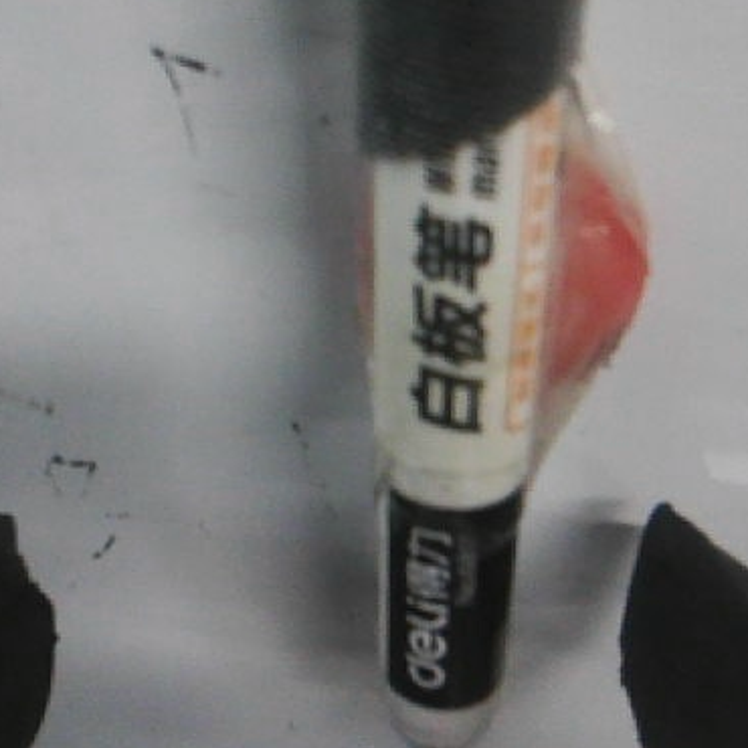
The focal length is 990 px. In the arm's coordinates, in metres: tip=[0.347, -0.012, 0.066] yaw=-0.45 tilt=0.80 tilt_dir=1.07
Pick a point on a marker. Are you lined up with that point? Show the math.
Marker: pixel (463, 433)
Going straight down, the gripper lands at: (326, 679)
Gap right in the picture ~ 0.008 m
Gap up in the picture ~ 0.013 m
Picture right, in the arm's axes = (cos(yaw), sin(yaw)) = (cos(-0.45), sin(-0.45)) = (0.900, -0.435)
Picture up, in the arm's axes = (-sin(yaw), cos(yaw)) = (0.435, 0.900)
Move = gap right * picture right + gap up * picture up = 0.008 * (0.900, -0.435) + 0.013 * (0.435, 0.900) = (0.013, 0.008) m
Target = tip + move = (0.347, -0.012) + (0.013, 0.008) = (0.360, -0.004) m
Length of the move = sqrt(0.013**2 + 0.008**2) = 0.015 m
Lined up (within 0.02 m)? 0.015 < 0.02, so yes
